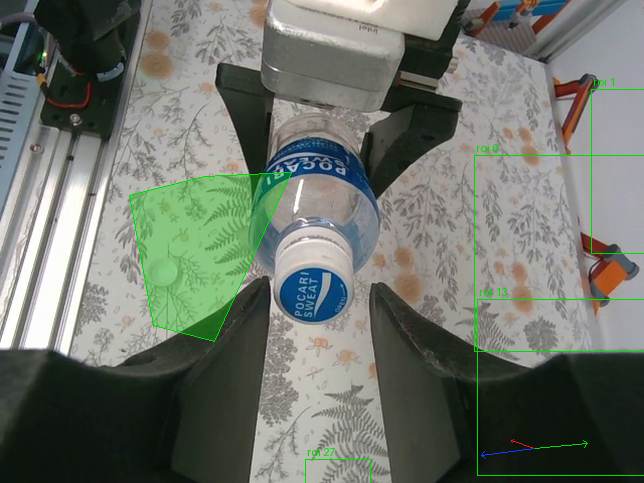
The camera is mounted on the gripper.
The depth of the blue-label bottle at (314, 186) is 0.16 m.
